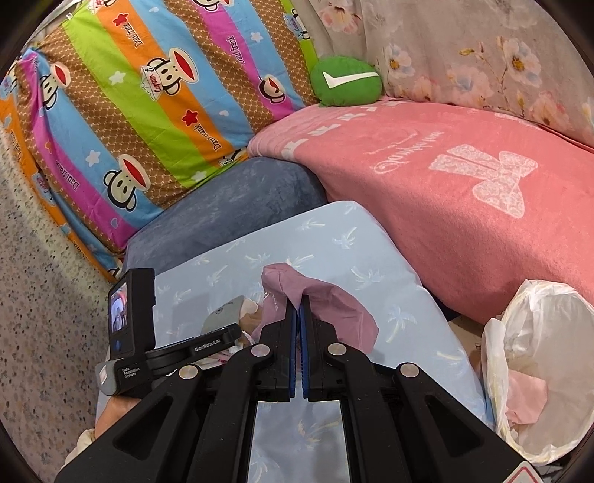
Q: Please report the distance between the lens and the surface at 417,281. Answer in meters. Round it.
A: 0.29 meters, roughly.
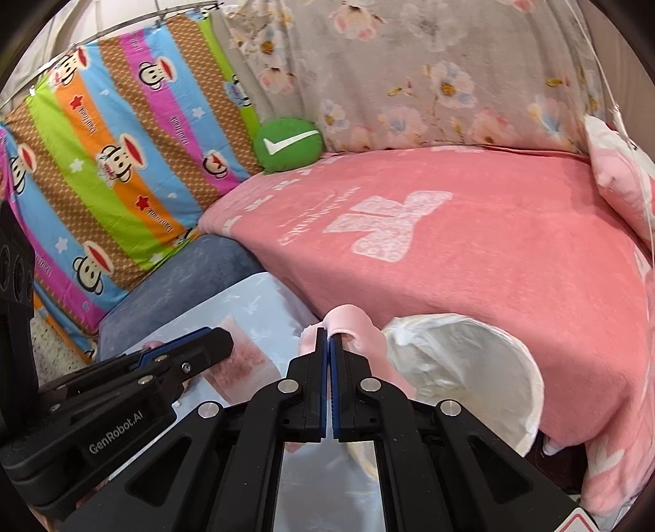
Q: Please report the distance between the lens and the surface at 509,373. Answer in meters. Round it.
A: 0.26 meters, roughly.
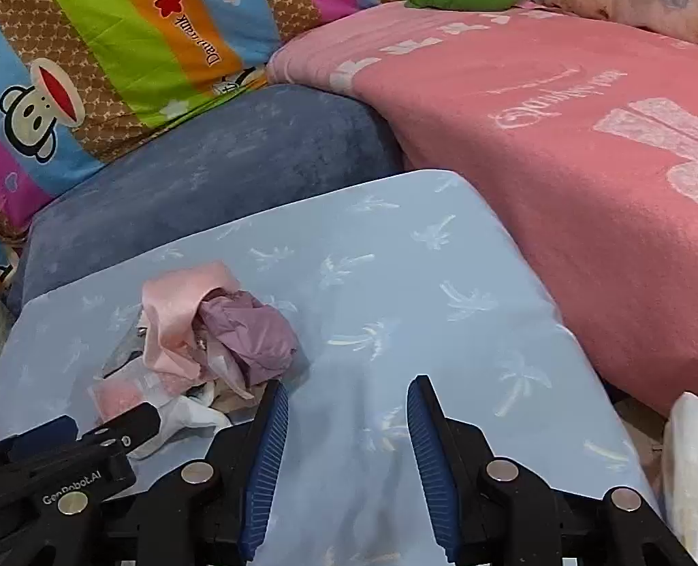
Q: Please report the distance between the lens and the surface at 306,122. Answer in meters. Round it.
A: 0.70 meters, roughly.
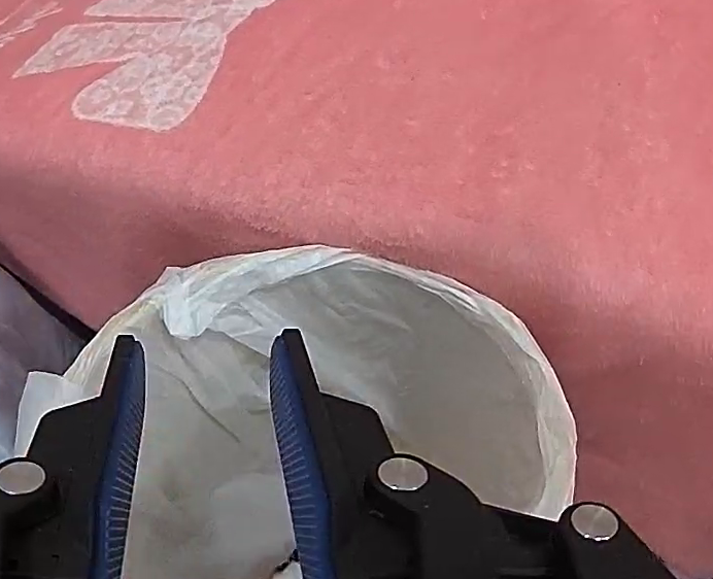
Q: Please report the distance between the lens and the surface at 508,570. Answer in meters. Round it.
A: 0.08 meters, roughly.
